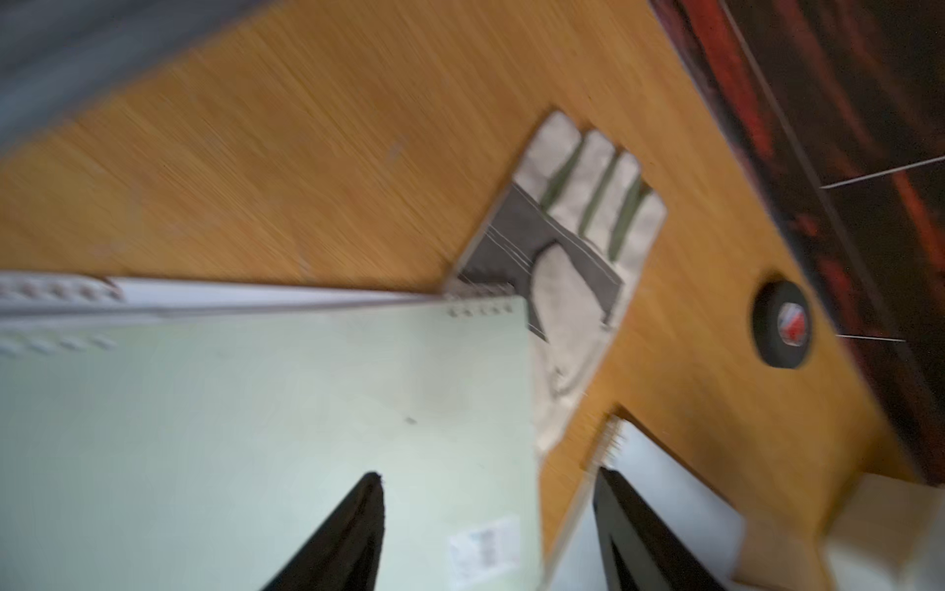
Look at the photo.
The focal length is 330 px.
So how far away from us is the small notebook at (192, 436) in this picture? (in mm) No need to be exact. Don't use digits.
One hundred sixty-one millimetres.
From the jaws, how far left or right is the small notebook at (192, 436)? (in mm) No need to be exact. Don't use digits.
One hundred forty-two millimetres left.
